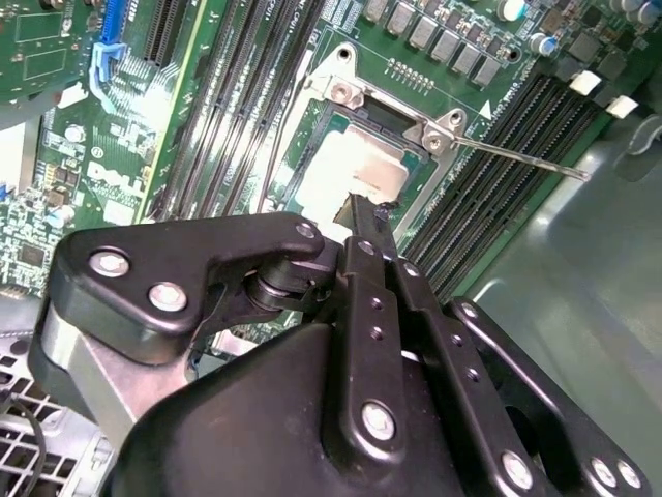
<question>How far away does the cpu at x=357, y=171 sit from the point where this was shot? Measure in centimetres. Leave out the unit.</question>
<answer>18.4</answer>
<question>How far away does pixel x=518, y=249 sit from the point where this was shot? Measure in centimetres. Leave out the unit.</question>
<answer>20.8</answer>
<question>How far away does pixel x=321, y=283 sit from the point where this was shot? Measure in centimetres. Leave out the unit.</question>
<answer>11.3</answer>
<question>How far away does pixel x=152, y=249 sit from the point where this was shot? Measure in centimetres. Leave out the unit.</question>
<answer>7.7</answer>
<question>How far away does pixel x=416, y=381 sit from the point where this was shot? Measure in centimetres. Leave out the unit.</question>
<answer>8.6</answer>
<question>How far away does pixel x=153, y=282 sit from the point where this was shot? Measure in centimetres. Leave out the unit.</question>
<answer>7.0</answer>
